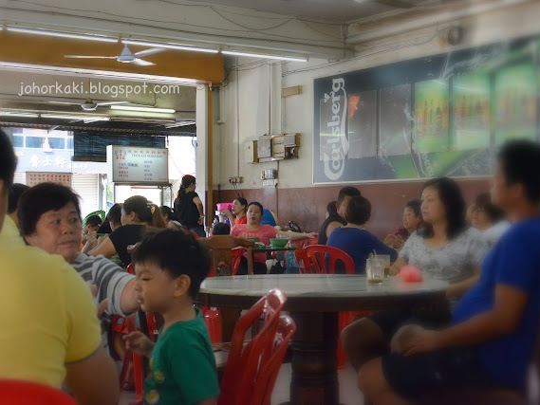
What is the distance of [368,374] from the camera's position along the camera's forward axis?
1.42 metres

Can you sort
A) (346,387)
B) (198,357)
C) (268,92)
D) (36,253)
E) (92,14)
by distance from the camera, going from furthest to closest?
(268,92) → (92,14) → (346,387) → (198,357) → (36,253)

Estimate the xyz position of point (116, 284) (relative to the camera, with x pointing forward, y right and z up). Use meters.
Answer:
(1.90, -0.45, -0.24)

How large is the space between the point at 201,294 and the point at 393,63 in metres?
4.42

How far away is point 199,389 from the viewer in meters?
1.53

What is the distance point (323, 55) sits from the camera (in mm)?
7533

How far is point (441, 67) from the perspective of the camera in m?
0.74

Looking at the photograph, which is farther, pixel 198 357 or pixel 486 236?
pixel 198 357

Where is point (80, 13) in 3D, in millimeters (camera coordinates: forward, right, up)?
(6444, -1894, 1884)

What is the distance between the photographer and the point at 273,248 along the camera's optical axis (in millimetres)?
5545

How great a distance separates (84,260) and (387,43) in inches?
212

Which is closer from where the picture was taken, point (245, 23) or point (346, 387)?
point (346, 387)

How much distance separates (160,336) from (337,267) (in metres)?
2.40

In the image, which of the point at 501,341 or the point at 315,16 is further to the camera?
the point at 315,16

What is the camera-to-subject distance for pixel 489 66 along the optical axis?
24.6 inches

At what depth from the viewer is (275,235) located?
641 cm

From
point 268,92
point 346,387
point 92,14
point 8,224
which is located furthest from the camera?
point 268,92

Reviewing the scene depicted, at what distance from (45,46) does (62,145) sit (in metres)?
9.88

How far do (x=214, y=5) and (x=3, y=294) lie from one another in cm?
663

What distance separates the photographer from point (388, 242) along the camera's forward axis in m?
5.13

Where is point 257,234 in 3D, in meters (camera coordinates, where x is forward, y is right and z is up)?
(6.32, -0.12, -0.31)

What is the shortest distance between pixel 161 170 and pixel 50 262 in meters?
9.71

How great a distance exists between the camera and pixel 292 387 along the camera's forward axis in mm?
2913
